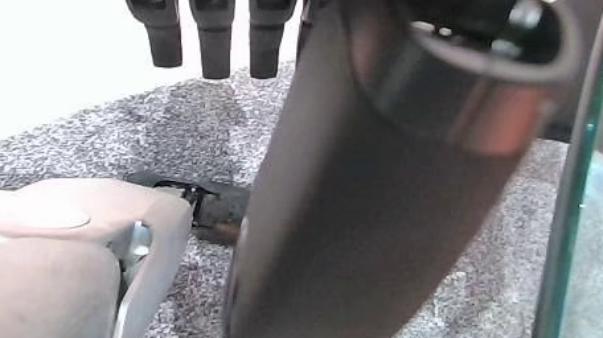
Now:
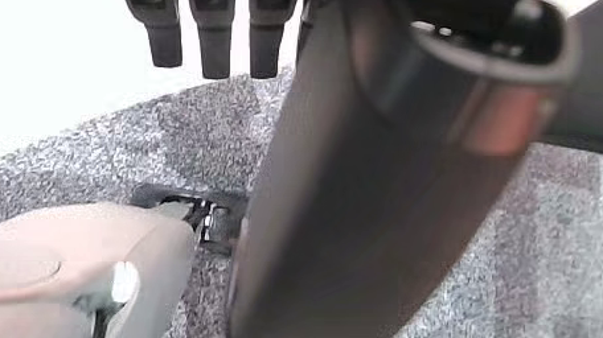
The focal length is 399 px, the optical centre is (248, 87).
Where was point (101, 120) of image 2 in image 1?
[94, 110]
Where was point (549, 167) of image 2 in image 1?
hidden
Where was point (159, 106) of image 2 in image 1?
[151, 97]
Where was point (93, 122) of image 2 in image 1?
[86, 111]
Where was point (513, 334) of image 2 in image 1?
[483, 318]
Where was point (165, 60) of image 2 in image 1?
on the gripper
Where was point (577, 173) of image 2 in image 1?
[540, 167]
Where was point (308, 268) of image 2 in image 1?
on the gripper
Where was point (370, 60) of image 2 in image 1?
on the gripper
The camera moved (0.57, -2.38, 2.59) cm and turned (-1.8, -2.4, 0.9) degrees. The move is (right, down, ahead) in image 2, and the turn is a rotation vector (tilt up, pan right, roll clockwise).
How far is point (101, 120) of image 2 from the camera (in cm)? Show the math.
In image 1: (94, 110)
Lens distortion: small
Corrected for the turn = (94, 110) rotated by (1.8, 2.4, -0.9) degrees = (113, 99)
Parallax in y = 99 - 120 = -21 px
Pixels from centre = 99 - 87 = 12 px
Depth = (focal length * move down - pixels from centre * move ahead) / parallax = (399 * (-2.38) - 12 * 2.59) / (-21) = (-949.62 - 31.08) / (-21) = -980.7 / (-21) = 46.7 cm
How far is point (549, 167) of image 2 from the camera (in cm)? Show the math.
In image 1: hidden, so can't triangulate
Depth by eye ~ 52.1 cm
